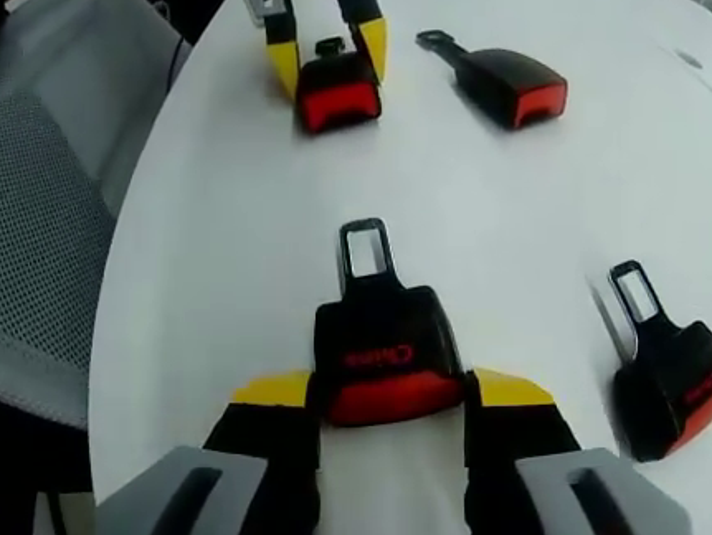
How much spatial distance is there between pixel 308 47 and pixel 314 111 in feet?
0.527

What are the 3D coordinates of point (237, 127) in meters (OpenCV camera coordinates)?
(-0.093, -0.104, 0.241)

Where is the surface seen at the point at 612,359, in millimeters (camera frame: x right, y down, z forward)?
(112, 45, 121)

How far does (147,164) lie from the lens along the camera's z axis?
0.783ft

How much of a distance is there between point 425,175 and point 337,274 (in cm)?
7.6

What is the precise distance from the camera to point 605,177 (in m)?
0.169

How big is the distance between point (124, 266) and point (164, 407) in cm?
9.7

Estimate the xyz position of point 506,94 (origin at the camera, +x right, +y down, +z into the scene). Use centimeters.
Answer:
(9.0, -10.2, 17.7)

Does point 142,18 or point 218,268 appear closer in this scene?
point 218,268

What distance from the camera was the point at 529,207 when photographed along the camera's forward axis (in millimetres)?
168

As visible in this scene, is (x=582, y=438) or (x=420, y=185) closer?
(x=582, y=438)

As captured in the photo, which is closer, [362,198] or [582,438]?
[582,438]

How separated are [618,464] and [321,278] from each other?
0.463 ft

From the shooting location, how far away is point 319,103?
19.9cm

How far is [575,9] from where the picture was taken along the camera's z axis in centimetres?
31.1

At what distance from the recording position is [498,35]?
27.4 cm

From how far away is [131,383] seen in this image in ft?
0.487

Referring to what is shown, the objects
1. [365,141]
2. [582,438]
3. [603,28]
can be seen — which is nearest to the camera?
[582,438]

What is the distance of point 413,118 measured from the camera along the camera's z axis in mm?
217

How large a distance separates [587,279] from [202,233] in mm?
209

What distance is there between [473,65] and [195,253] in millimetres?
213

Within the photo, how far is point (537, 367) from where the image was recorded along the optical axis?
0.128m

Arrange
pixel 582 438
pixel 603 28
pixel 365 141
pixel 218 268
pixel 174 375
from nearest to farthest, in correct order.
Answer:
pixel 582 438
pixel 174 375
pixel 218 268
pixel 365 141
pixel 603 28
